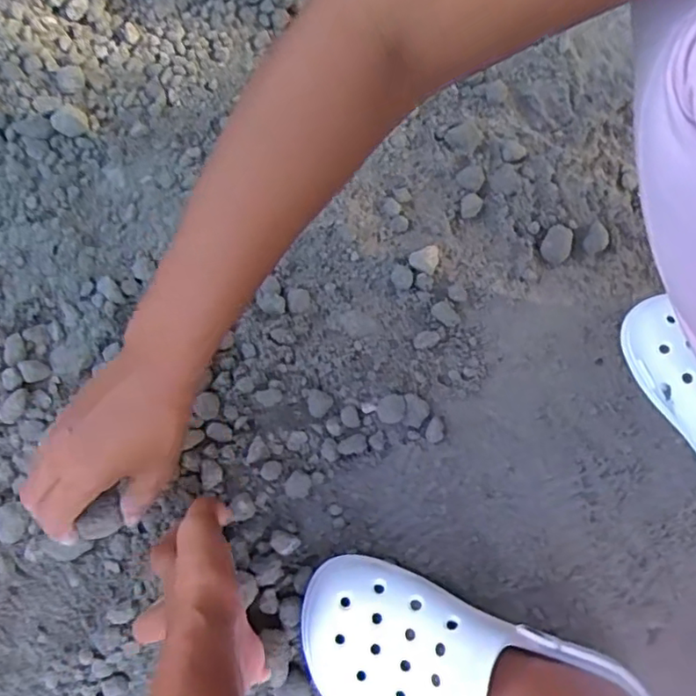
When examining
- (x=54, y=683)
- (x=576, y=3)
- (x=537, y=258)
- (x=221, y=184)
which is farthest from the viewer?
(x=537, y=258)

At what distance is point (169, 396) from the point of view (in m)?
0.36

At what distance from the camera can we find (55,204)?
0.52 meters

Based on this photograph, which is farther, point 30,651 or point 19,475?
point 19,475

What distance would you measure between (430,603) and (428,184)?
13.64 inches

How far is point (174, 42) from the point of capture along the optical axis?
21.63 inches

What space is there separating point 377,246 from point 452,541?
0.839 feet

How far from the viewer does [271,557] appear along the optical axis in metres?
0.46

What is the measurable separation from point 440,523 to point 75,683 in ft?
0.94

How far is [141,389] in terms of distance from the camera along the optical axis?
359 mm

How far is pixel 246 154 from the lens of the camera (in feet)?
0.98

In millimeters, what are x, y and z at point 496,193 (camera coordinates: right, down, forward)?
(133, -138, 541)

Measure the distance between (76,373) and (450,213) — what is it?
34.8cm

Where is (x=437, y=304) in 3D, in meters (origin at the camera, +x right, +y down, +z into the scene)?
(0.077, -0.037, 0.518)

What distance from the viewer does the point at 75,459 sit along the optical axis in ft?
1.18

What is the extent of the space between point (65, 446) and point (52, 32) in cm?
39.8

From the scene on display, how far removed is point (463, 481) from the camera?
47.2cm

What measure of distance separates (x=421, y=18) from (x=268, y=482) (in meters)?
0.34

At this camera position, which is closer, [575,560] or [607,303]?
[575,560]

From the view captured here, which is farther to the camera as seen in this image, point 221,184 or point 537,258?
point 537,258

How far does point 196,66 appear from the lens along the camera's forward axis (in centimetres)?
55.1

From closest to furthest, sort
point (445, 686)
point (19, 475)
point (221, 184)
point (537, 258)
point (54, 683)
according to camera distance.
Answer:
point (221, 184) → point (445, 686) → point (54, 683) → point (19, 475) → point (537, 258)

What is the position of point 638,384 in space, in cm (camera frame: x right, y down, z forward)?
(23.7, 3.0, 49.3)
